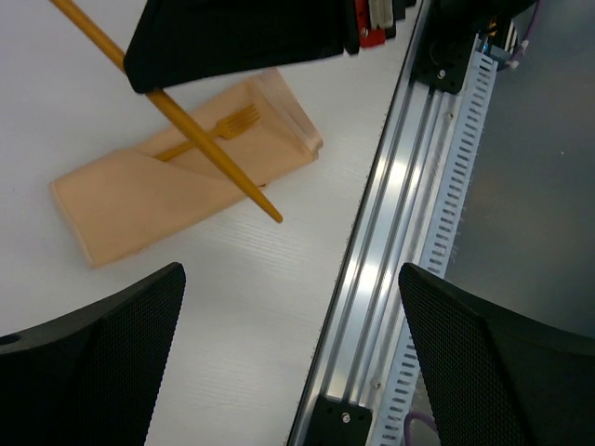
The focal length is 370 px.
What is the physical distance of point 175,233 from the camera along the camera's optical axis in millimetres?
398

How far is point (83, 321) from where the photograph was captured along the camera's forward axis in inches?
3.37

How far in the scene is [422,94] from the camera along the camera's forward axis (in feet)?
1.539

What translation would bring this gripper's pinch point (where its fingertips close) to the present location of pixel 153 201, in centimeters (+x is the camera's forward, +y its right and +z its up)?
(22.5, -14.5, 4.3)

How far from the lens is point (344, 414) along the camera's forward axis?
16.77 inches

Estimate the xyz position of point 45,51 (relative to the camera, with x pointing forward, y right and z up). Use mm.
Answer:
(381, -267, 183)

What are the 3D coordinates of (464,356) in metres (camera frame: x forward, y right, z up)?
(0.094, 0.043, -0.034)

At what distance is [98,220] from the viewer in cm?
36.4

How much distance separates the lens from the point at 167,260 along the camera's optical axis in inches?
15.57

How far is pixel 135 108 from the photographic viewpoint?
1.300ft

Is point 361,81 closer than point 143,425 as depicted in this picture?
No

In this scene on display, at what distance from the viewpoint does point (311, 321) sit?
0.426 metres

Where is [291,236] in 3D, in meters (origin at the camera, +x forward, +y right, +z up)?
(0.426, -0.008, -0.013)

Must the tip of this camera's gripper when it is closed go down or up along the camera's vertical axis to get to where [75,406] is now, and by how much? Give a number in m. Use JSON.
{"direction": "down", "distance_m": 0.020}

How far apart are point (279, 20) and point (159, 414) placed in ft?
1.329

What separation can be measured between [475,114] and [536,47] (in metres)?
0.149

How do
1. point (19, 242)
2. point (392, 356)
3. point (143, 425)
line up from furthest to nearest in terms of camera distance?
point (392, 356), point (19, 242), point (143, 425)

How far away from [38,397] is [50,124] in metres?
0.402

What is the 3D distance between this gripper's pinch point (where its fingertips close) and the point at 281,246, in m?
0.274

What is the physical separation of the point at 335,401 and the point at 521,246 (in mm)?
319

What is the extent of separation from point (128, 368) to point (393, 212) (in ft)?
1.291

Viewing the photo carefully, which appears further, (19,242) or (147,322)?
(19,242)

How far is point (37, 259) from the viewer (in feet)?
1.212

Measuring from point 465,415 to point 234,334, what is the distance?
1.117 ft

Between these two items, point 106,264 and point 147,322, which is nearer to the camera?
point 147,322

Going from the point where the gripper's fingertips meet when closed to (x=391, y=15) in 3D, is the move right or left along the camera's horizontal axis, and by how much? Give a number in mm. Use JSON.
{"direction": "right", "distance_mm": 30}

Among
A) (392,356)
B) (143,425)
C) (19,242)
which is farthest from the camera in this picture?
(392,356)
